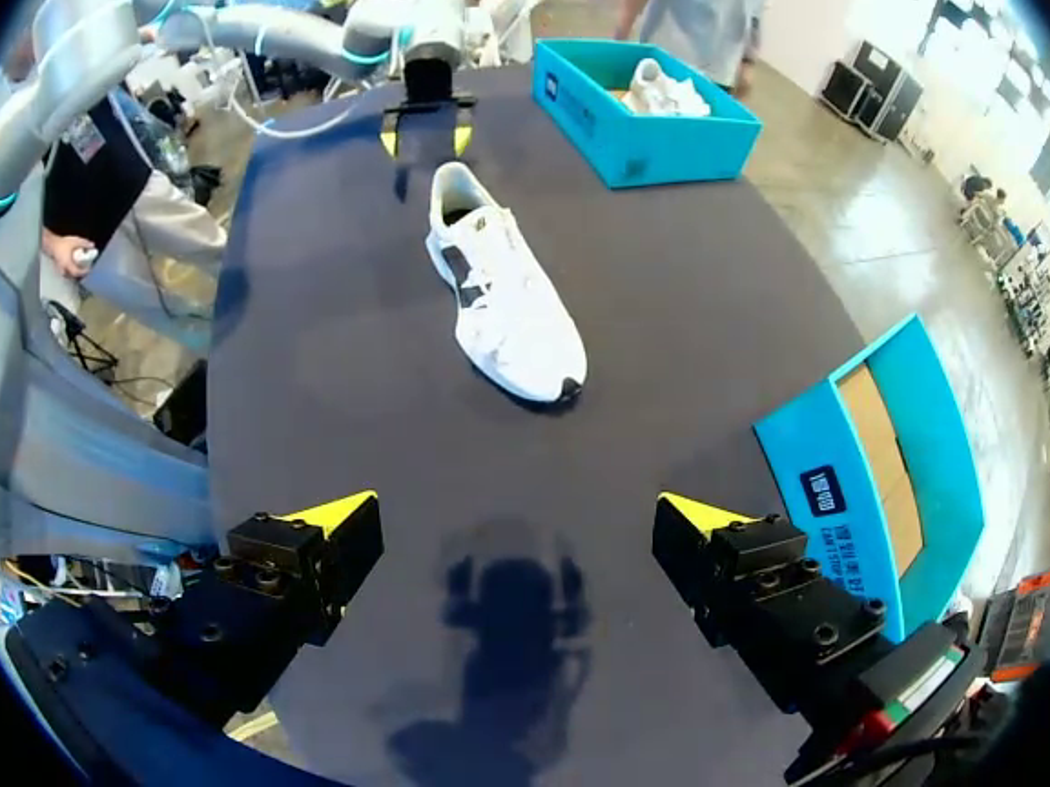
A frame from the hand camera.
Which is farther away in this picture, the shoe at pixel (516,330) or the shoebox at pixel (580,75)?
the shoebox
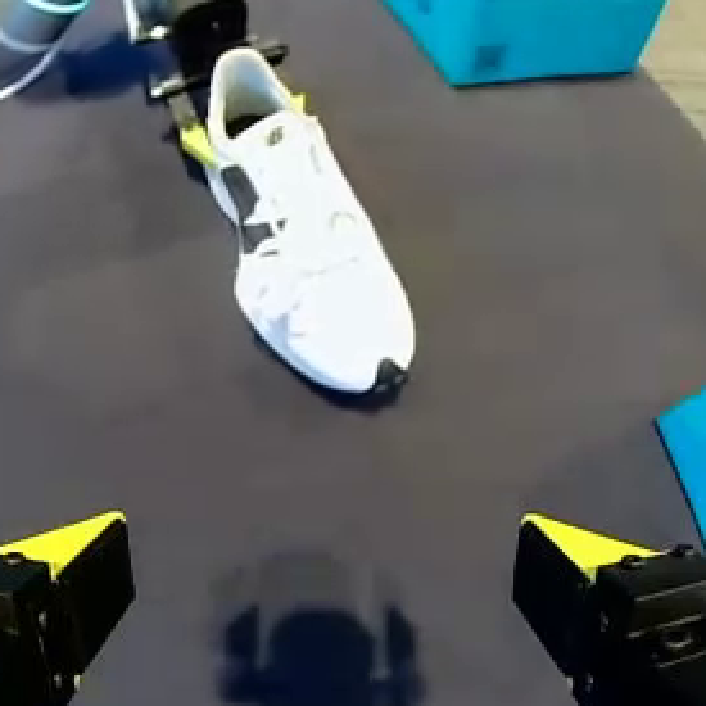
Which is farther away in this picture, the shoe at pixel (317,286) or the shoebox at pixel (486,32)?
the shoebox
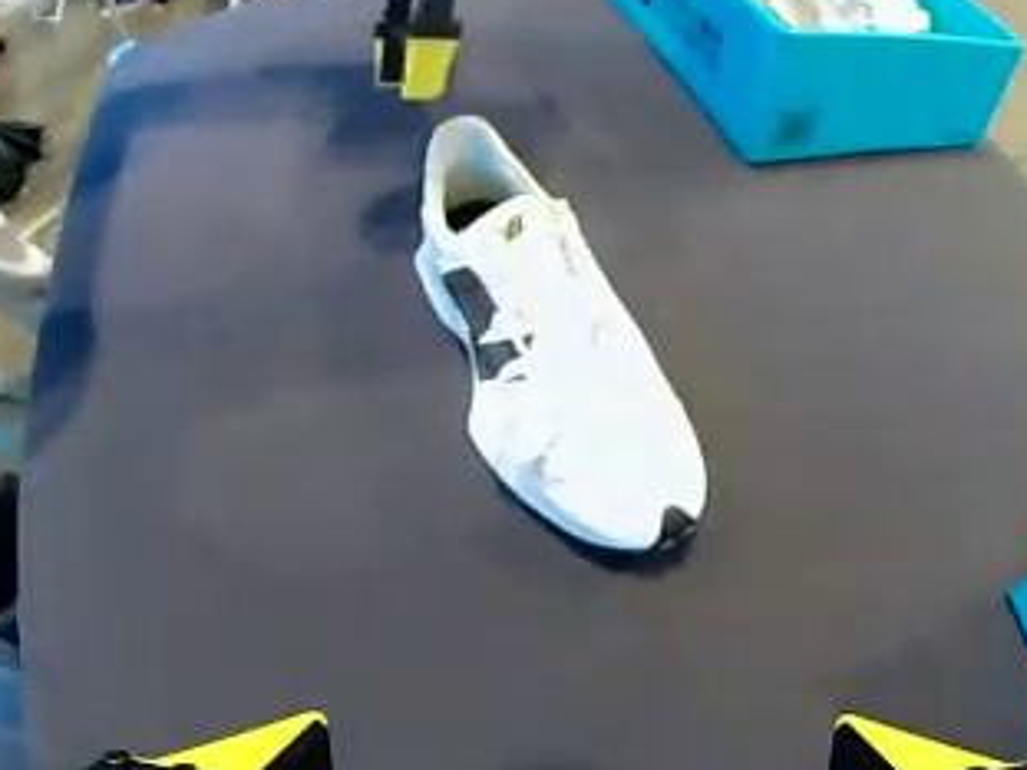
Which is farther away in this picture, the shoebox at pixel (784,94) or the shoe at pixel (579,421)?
the shoebox
